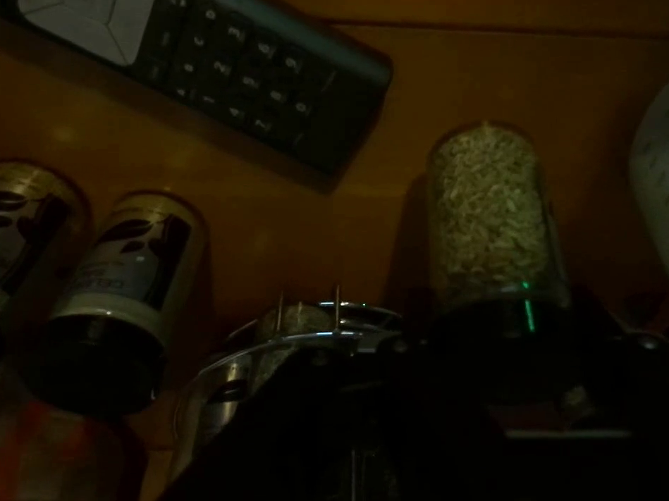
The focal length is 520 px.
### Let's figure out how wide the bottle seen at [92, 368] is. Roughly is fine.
4cm

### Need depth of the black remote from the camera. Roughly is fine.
18cm

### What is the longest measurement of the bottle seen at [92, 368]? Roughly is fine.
10cm

